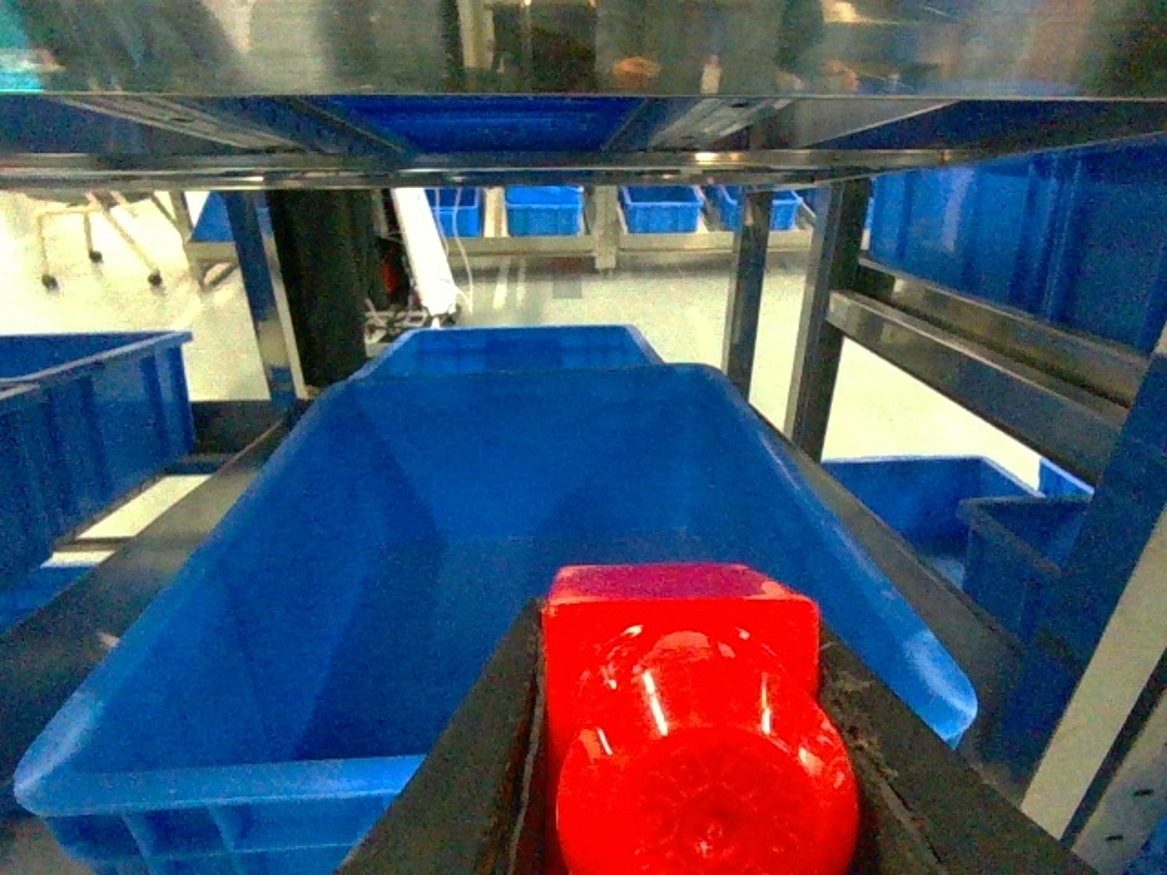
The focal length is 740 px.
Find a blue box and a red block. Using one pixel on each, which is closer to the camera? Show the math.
Blue box: pixel (444, 547), depth ~ 66.5 cm
Red block: pixel (699, 757), depth ~ 6.5 cm
Comparison: 6.5 < 66.5
Closer: red block
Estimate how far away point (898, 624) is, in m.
0.297
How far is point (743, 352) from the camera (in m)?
1.056
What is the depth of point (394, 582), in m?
0.615
